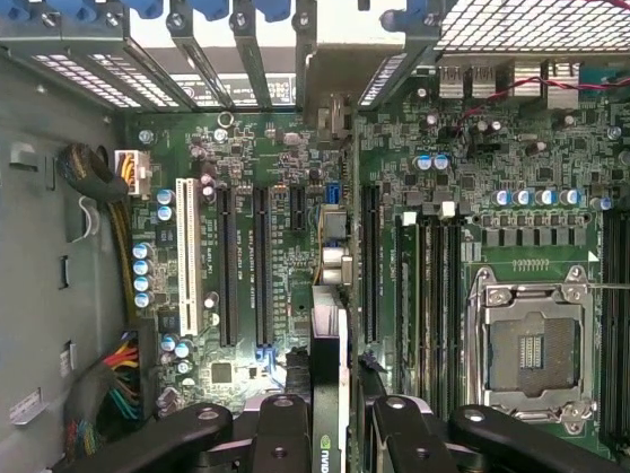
Estimate depth: the gpu located at (327, 343).
Answer: 133 mm
The processor socket located at (532, 350) is how far from the camera?
Answer: 263 mm
Work out how far the gpu located at (327, 343) is from point (198, 137).
Answer: 162 mm
How far does the camera sit from point (366, 183)?
Answer: 255 mm
Could you estimate how far point (44, 231) is from the camera?
Answer: 179 mm
what's the real distance point (195, 19) to the processor socket located at (532, 350)
Answer: 248 mm
Check: point (195, 19) nearer than 300 mm to camera? Answer yes or no.
Answer: yes
At what distance from the camera does point (198, 137) appear?
Answer: 249 mm
